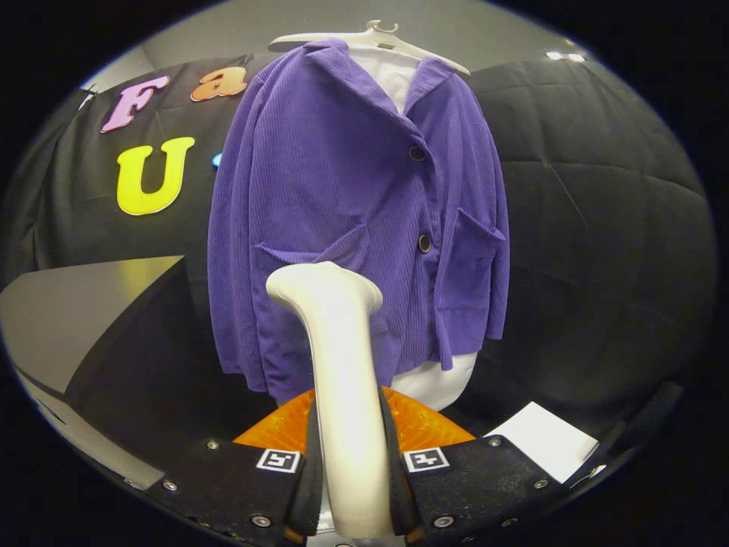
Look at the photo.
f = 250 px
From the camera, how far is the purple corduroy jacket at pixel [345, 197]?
0.267 m

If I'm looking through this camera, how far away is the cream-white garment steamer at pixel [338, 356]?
0.124 m

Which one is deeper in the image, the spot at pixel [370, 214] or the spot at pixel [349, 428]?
The spot at pixel [370, 214]

